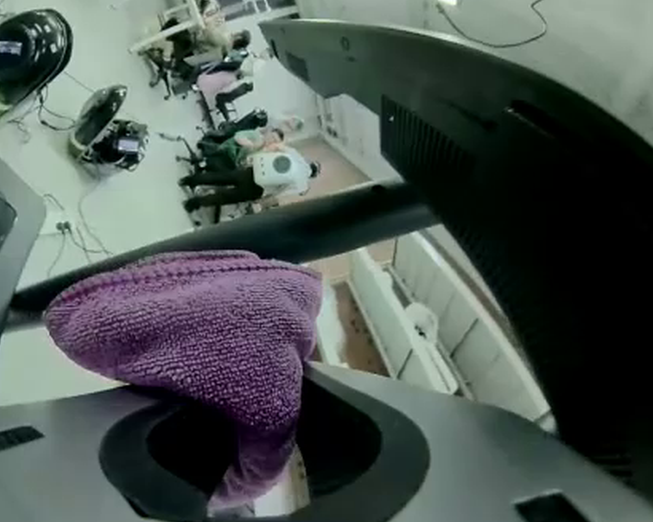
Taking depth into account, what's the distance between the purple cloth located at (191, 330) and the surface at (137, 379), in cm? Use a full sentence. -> A straight line from the purple cloth located at (191, 330) to the surface at (137, 379) would be 2.7 cm long.
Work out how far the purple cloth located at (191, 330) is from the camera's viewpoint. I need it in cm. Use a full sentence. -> The range from the camera to the purple cloth located at (191, 330) is 6.9 cm.
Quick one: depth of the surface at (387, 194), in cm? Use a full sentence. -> The depth at the surface at (387, 194) is 18.7 cm.
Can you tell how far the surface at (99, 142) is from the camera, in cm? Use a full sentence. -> Seen from the camera, the surface at (99, 142) lies at a depth of 76.3 cm.
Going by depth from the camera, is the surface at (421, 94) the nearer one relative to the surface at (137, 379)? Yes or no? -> no
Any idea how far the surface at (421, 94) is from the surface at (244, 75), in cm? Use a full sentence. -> The vector from the surface at (421, 94) to the surface at (244, 75) has a length of 294.8 cm.
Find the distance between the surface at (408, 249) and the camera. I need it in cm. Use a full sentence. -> The surface at (408, 249) lies at roughly 196.8 cm from the camera.
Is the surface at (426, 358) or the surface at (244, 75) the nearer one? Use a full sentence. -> Of the two, the surface at (426, 358) and the surface at (244, 75), the one nearest the camera is the surface at (426, 358).
